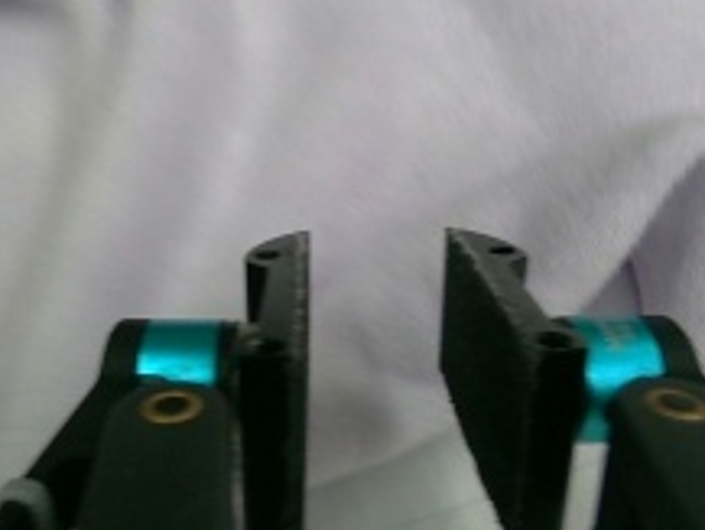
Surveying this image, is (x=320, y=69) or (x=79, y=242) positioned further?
(x=320, y=69)

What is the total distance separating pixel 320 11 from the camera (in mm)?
203

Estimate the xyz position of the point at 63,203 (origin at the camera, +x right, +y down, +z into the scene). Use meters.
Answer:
(-0.072, -0.015, 0.172)

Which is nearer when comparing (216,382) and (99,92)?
(216,382)

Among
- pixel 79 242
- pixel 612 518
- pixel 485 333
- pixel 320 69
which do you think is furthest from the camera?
pixel 320 69

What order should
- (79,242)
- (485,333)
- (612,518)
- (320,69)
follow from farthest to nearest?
(320,69)
(79,242)
(485,333)
(612,518)

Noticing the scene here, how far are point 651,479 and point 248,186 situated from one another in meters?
0.130

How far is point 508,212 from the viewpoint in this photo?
172mm

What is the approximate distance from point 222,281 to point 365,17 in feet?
0.294

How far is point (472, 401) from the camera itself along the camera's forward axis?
0.093 meters

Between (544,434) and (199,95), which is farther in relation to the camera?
(199,95)

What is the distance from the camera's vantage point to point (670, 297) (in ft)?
0.523

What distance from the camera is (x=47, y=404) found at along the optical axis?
0.479 feet

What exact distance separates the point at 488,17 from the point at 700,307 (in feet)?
0.325

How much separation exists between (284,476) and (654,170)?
12.0 centimetres

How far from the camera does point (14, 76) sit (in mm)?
191

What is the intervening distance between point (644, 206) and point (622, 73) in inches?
1.76

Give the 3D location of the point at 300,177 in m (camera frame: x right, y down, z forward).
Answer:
(-0.013, -0.022, 0.178)

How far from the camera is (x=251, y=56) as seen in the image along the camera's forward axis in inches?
7.68

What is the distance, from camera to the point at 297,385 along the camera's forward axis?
0.078m

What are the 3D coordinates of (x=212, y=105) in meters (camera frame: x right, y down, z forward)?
(-0.038, -0.042, 0.186)

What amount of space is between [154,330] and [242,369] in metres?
0.015

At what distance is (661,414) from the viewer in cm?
7.1
